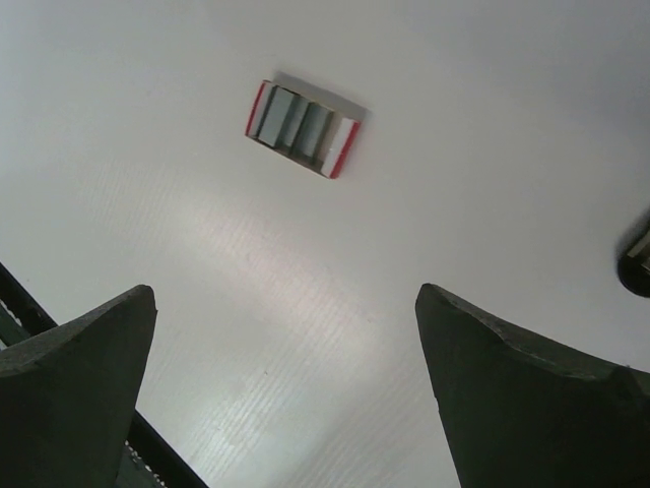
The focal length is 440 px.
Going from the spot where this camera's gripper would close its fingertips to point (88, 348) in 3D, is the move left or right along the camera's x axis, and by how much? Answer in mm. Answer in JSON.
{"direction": "left", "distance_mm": 40}

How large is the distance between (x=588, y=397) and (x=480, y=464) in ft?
0.152

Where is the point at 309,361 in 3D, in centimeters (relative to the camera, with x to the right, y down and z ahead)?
(-1.2, 8.2, 30.6)

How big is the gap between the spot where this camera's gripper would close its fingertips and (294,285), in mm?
151

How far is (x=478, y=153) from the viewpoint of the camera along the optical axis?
0.240 meters

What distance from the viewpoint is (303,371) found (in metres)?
0.309

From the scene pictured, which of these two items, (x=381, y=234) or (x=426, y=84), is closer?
(x=426, y=84)

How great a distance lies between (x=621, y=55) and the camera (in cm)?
21.0

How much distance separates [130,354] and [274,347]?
20.1 cm

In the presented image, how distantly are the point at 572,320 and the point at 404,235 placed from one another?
98mm

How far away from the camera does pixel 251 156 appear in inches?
11.52

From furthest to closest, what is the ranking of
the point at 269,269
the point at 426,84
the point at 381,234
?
the point at 269,269 > the point at 381,234 > the point at 426,84

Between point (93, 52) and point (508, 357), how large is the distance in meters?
0.369

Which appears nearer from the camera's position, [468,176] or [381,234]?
[468,176]

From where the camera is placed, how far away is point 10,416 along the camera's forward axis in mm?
67

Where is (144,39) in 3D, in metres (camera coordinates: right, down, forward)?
(-0.133, -0.150, 0.309)

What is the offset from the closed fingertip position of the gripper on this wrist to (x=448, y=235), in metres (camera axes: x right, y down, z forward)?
(0.083, -0.022, 0.105)

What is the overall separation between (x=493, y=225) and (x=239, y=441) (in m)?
0.254

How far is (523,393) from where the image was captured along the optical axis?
0.086 meters

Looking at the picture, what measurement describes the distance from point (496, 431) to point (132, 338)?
0.317 feet

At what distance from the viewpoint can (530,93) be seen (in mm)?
226

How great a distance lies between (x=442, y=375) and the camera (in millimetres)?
128

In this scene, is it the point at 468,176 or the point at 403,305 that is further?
the point at 403,305

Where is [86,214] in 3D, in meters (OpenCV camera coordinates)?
(-0.210, -0.026, 0.367)

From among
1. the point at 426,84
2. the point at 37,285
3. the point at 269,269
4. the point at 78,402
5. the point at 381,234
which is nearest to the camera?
the point at 78,402

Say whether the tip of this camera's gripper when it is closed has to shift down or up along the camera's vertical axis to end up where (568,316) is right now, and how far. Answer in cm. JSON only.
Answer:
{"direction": "down", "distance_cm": 2.1}

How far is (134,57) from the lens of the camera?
0.316 meters
